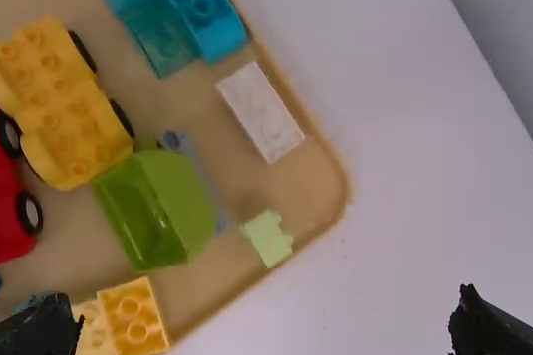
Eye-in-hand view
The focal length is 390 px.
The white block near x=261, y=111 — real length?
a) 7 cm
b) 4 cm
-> a
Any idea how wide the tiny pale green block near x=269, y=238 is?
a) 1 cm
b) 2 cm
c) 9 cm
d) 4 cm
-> b
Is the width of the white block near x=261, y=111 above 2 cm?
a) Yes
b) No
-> a
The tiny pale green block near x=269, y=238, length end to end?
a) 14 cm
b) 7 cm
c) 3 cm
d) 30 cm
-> c
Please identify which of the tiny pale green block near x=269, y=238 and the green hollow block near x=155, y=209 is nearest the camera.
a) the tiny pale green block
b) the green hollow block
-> b
